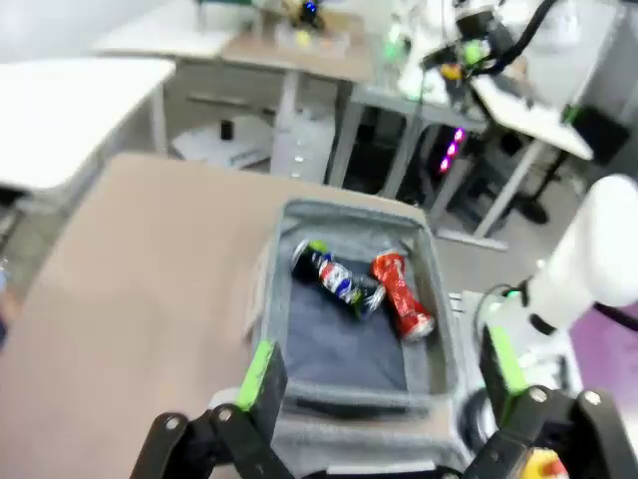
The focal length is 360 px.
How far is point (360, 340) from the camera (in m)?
0.46
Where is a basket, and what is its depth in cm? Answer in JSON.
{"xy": [355, 213], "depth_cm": 52.3}
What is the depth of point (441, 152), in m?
1.93
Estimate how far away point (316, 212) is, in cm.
51.8
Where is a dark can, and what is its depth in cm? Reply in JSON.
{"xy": [337, 278], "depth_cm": 46.0}
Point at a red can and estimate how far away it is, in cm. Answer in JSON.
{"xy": [402, 294], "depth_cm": 46.3}
